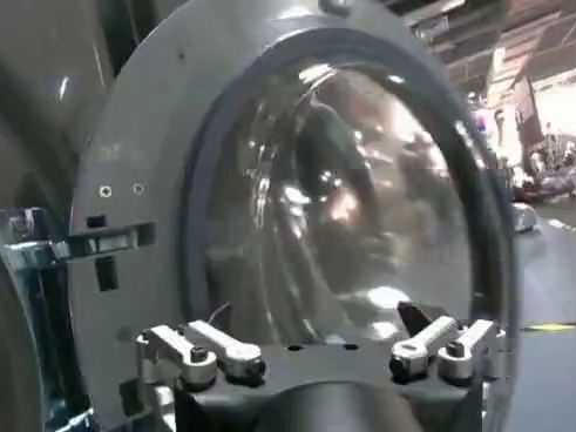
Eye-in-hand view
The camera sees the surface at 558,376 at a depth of 1.13 m.
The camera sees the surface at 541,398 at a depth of 1.04 m.
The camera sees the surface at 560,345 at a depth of 1.32 m.
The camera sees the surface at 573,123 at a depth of 6.38 m.
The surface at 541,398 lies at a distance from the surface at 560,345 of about 0.38 m.
